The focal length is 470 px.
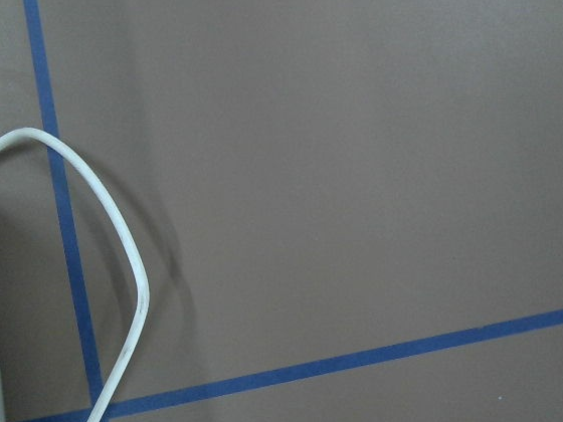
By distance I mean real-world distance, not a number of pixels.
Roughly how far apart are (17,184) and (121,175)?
0.073 meters

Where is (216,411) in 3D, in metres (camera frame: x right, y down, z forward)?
(-0.045, 0.140, 0.322)

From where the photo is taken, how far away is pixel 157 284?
32.6 cm

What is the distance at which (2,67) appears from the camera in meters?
0.331

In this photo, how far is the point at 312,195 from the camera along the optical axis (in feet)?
1.103

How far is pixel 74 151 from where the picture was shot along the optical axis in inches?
12.98

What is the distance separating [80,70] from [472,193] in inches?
11.69

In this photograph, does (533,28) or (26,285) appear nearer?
(26,285)

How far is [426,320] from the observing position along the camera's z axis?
333 millimetres

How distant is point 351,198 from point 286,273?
72mm

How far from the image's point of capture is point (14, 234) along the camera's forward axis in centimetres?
32.3

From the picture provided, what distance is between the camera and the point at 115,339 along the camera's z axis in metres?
0.321

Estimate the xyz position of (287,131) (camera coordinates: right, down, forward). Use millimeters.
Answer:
(4, -58, 339)

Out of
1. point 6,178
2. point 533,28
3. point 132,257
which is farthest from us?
point 533,28

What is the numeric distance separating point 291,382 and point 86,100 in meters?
0.247

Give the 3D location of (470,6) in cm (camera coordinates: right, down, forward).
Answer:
(14.1, -15.3, 35.4)

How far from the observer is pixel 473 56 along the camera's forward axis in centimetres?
35.1

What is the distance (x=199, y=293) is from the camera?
327 millimetres

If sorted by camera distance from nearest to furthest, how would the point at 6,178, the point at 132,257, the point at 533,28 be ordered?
the point at 132,257, the point at 6,178, the point at 533,28

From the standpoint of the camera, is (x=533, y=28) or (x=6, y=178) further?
(x=533, y=28)

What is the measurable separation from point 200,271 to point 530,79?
11.07 inches

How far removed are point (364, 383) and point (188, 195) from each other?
0.597 feet

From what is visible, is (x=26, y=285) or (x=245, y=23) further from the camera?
(x=245, y=23)
